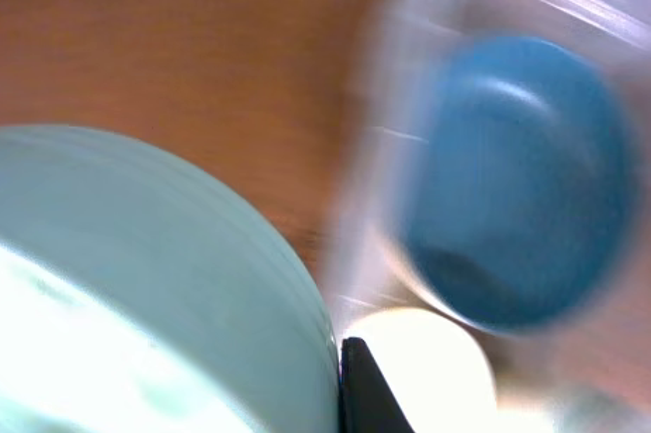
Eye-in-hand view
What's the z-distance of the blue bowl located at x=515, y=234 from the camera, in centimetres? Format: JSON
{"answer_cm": 36.2}

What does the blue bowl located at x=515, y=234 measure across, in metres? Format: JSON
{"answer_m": 0.163}

